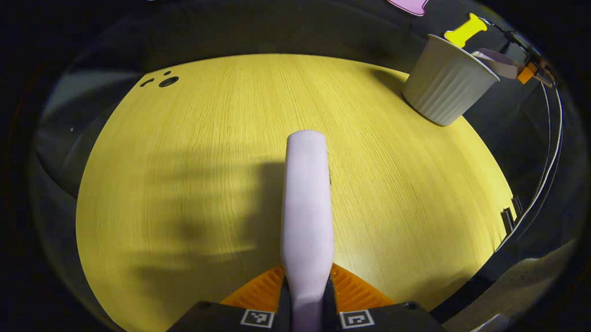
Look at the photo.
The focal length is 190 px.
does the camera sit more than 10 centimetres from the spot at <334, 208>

yes

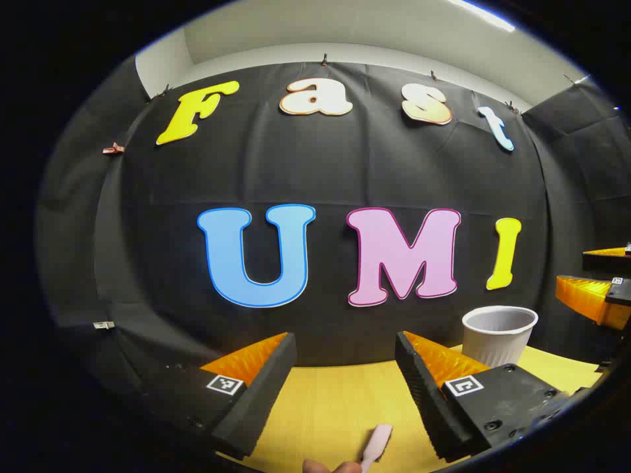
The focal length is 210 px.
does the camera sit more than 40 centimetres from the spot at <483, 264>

yes

